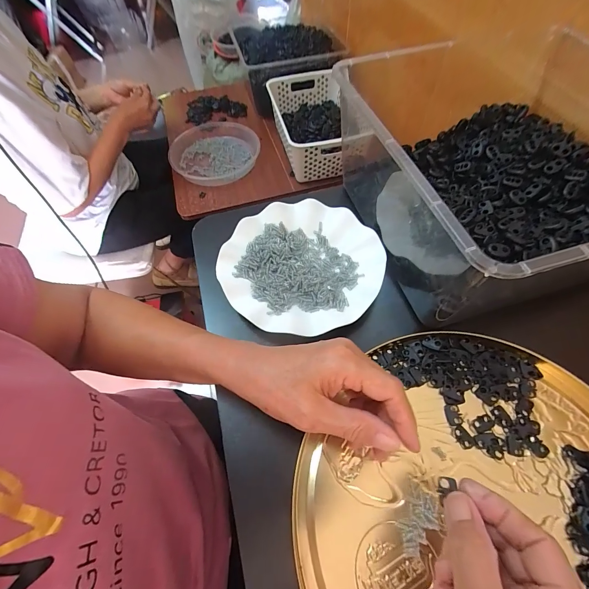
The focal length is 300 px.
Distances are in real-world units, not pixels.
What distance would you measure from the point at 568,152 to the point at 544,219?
0.298ft

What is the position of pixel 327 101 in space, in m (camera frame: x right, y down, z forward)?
(0.098, -0.569, 0.875)

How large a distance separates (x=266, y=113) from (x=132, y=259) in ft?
1.958

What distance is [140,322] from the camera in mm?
288

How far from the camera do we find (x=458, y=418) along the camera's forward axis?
27.0 centimetres

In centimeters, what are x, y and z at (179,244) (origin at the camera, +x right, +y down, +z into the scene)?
(-37.0, -16.1, 95.7)

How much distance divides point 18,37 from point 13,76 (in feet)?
0.545

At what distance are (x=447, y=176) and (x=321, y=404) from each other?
1.185 ft

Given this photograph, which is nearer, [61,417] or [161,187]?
[61,417]

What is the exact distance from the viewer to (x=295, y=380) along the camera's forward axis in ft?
0.672

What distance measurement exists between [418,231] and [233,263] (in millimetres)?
218

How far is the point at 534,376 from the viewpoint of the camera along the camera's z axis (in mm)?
288

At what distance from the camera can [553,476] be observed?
248 mm

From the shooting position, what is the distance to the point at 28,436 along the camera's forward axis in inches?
6.43

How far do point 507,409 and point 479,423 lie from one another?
32 millimetres

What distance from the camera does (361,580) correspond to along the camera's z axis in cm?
21.9

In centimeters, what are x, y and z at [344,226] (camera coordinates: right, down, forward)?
(6.4, -8.6, 37.5)

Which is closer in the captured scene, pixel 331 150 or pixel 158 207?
pixel 331 150

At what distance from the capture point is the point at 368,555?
226mm

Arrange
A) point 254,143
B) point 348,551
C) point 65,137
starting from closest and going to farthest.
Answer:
point 348,551
point 65,137
point 254,143

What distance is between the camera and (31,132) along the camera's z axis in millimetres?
579

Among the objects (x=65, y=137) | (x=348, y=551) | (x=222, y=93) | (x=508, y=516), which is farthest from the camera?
(x=222, y=93)

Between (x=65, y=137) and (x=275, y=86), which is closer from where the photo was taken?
(x=65, y=137)
